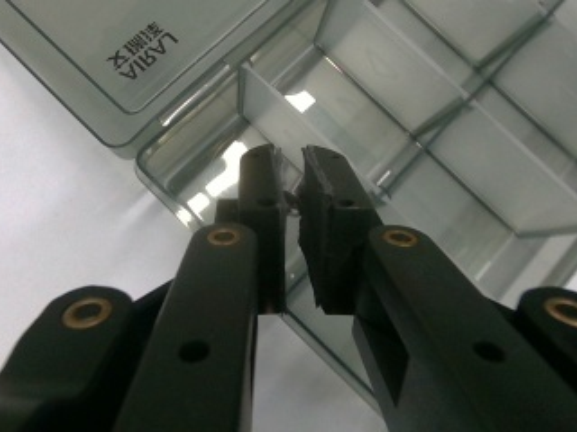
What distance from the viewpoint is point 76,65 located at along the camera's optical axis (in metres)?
0.144

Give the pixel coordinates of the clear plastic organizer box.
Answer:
(462, 153)

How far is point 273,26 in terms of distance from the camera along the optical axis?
142 millimetres

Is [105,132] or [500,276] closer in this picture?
[105,132]

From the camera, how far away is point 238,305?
2.50 inches

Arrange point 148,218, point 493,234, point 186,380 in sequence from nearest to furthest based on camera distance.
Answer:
point 186,380 < point 148,218 < point 493,234

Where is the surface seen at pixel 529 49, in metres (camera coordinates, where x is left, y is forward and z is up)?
(-0.099, 0.165, 0.069)

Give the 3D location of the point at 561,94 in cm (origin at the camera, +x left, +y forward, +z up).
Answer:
(-11.5, 17.1, 5.2)

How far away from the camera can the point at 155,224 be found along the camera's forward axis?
15.7cm

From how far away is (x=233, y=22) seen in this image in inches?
6.07

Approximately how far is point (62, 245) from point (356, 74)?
14.3cm

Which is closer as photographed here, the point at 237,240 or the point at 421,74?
the point at 237,240

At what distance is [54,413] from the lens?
0.045 m

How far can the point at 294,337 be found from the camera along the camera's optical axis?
159 millimetres

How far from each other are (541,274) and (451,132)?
0.258 ft

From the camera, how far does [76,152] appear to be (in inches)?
6.17

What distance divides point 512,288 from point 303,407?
104 millimetres

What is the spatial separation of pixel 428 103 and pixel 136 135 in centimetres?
11.1
